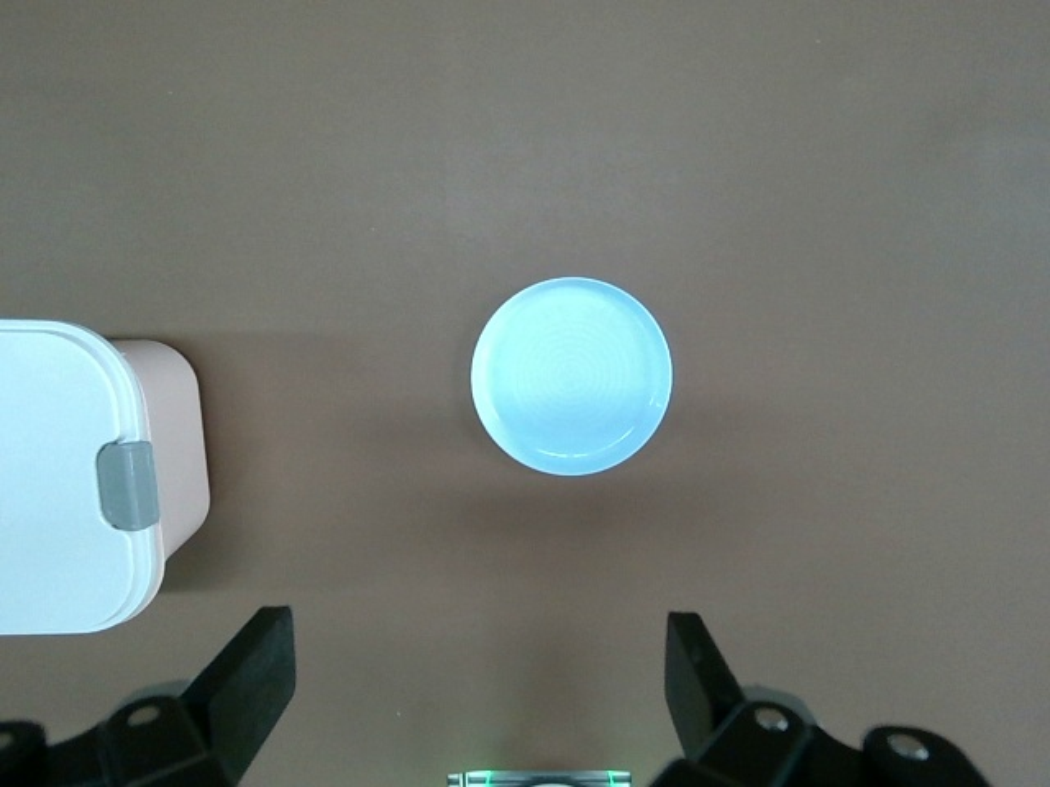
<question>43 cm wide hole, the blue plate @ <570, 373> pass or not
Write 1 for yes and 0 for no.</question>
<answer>1</answer>
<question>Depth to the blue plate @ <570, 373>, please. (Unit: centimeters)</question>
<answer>59.8 cm</answer>
